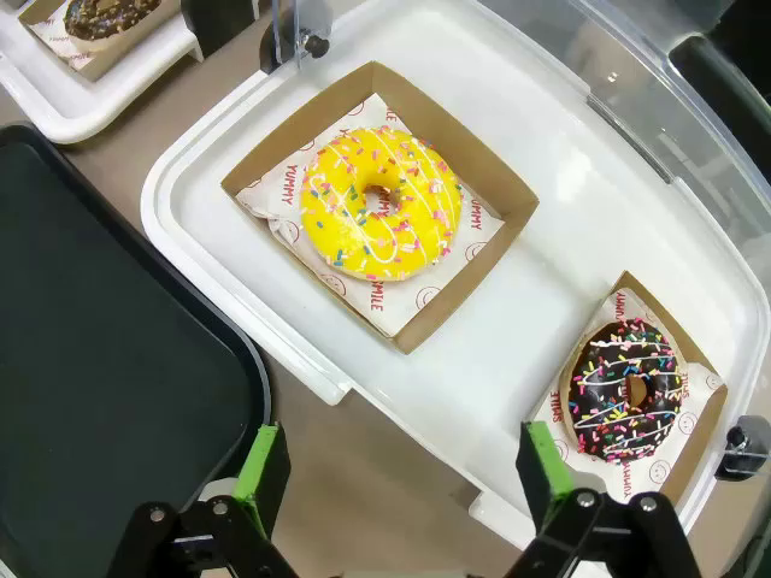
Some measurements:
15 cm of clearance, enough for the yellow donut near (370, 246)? Yes.
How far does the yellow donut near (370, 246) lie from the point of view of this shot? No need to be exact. Approx. 23 cm.
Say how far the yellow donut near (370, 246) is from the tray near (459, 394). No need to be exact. Approx. 10 cm.
